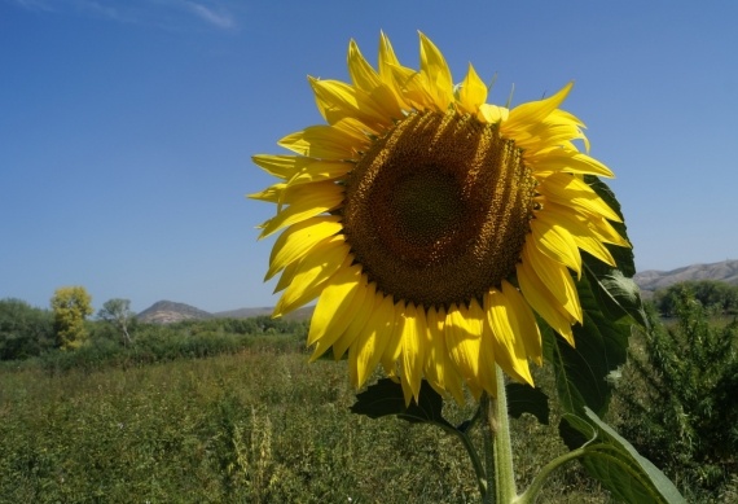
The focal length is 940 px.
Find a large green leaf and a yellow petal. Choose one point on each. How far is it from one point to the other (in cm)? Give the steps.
Large green leaf: pixel (598, 324), depth ~ 67.1 cm
Yellow petal: pixel (412, 350), depth ~ 70.7 cm
Offset across the image ~ 13.3 cm
Depth offset = 70.7 - 67.1 = 3.6 cm
Total distance = sqrt(offset across the image**2 + depth offset**2) = sqrt(13.3**2 + 3.6**2) = 13.8 cm
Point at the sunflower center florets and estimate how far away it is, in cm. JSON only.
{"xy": [439, 207], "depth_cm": 74.2}
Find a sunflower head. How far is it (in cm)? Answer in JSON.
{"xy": [433, 223], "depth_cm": 74.6}
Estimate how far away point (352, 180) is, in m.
0.733
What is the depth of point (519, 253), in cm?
69.6
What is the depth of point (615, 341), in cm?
66.4
